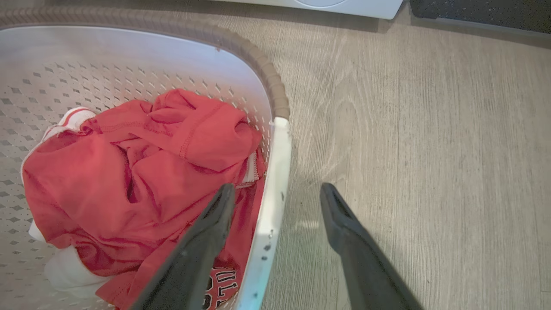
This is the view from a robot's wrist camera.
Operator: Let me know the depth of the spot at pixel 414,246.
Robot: 259 mm
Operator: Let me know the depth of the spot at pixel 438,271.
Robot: 249 mm
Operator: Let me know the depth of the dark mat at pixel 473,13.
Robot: 269 mm
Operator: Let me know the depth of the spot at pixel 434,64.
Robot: 336 mm
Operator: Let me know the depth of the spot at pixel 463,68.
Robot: 333 mm
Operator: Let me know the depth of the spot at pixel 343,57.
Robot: 346 mm
